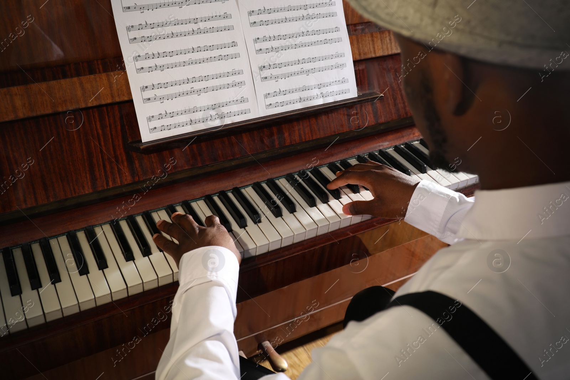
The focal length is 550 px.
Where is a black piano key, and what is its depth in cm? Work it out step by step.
Position in the image: (31, 266)
Edge pixels: (24, 243), (36, 288)
Span in the image = sqrt((36 - 24)^2 + (288 - 243)^2) = 47 px
Real span: about 8.0 cm
Distance from the camera = focal length * real span / span in the image = 550 * 8.0 / 47 = 93.6 cm
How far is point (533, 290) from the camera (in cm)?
57.3
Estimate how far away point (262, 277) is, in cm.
104.9
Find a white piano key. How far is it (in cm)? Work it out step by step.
Position in the image: (28, 293)
Edge pixels: (16, 248), (37, 324)
Span in the image = sqrt((37 - 16)^2 + (324 - 248)^2) = 79 px
Real span: about 13.0 cm
Distance from the camera = focal length * real span / span in the image = 550 * 13.0 / 79 = 90.5 cm
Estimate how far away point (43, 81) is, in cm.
97.7
